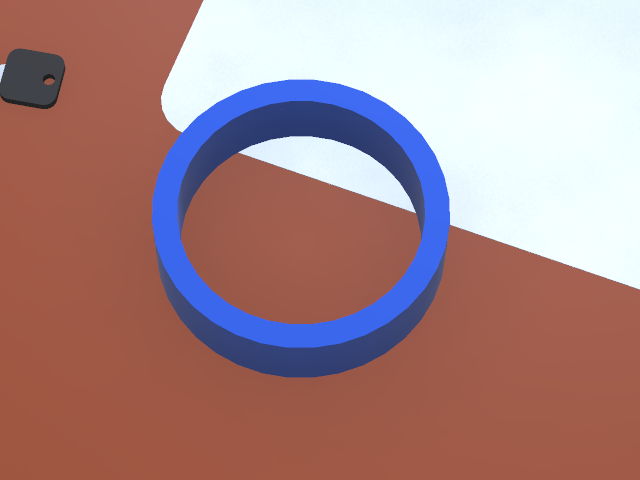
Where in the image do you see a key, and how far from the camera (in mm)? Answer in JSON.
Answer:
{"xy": [31, 78], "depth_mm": 777}

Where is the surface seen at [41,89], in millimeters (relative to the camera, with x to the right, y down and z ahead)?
(-90, -49, 775)

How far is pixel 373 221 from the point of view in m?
0.76

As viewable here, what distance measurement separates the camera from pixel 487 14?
79.1 cm

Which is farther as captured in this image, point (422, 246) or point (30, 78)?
point (30, 78)

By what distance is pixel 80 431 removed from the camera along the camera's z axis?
729mm

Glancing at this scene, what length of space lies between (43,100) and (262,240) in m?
0.09

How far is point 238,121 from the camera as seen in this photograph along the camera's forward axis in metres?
0.75

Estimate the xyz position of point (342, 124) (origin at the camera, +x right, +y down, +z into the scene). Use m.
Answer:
(0.007, -0.037, 0.759)

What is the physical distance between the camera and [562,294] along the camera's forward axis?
74.9 centimetres

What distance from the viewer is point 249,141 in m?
0.77

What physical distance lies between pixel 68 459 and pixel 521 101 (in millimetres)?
187

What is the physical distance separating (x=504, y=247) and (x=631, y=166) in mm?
50

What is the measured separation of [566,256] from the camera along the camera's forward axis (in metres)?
0.75

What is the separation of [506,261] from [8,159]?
16.2cm

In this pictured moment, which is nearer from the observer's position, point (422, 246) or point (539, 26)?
point (422, 246)

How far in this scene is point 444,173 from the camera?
2.514 ft
